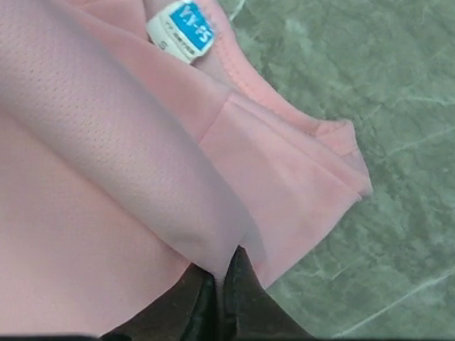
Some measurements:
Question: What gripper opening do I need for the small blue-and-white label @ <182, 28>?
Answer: 2.4 cm

